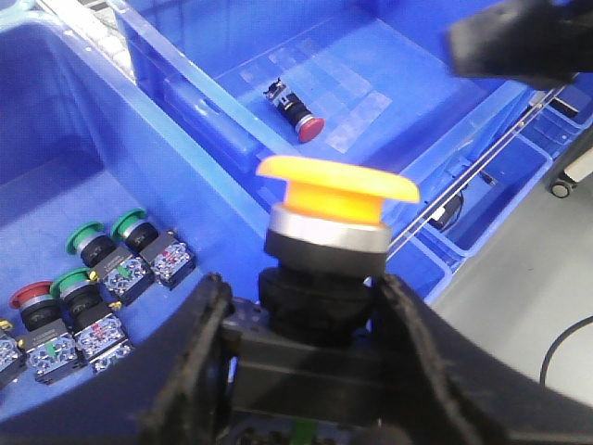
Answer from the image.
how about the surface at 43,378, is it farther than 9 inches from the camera yep
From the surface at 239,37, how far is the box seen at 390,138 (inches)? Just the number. 9.1
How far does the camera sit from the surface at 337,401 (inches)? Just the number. 4.3
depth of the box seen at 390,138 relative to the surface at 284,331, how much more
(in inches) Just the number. 18.9
